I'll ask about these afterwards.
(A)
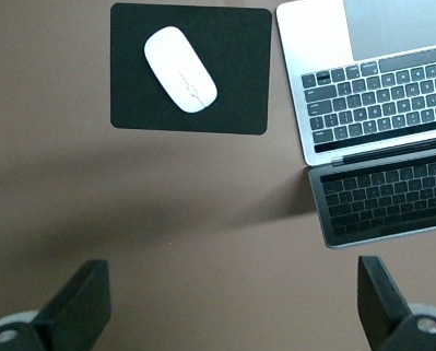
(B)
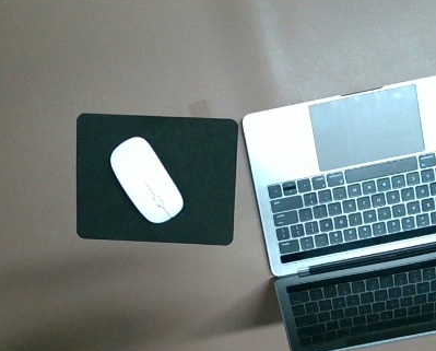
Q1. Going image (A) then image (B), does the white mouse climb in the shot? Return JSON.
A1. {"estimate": "no"}

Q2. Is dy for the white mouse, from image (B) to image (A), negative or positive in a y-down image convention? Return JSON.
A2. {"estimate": "negative"}

